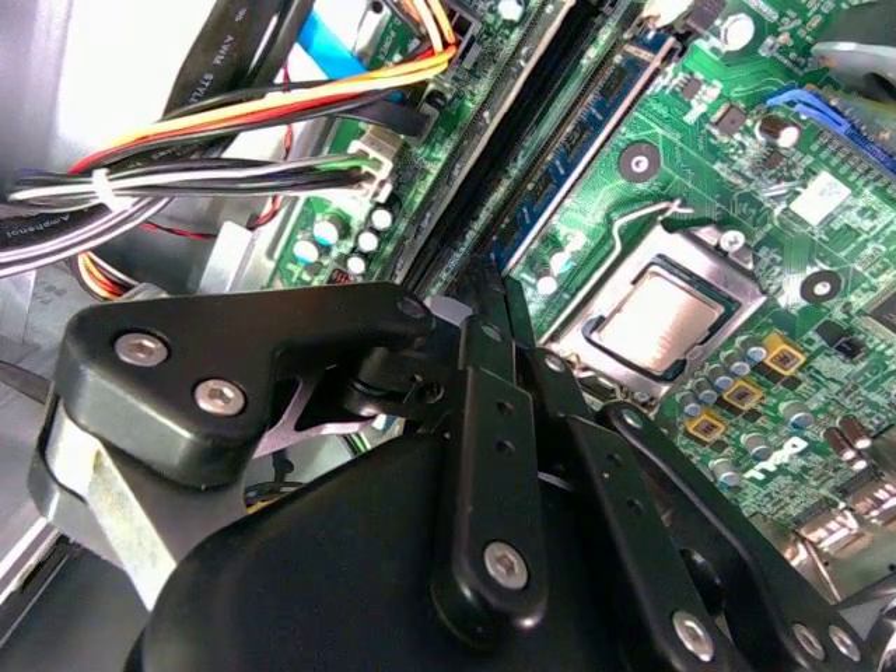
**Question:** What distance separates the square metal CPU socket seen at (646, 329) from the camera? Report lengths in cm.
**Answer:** 18.4cm

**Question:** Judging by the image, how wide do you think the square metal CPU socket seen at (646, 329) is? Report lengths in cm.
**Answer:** 5.5cm

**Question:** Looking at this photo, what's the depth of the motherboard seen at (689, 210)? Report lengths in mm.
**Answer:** 164mm

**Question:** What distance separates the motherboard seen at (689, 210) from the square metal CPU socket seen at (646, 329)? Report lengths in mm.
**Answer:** 41mm

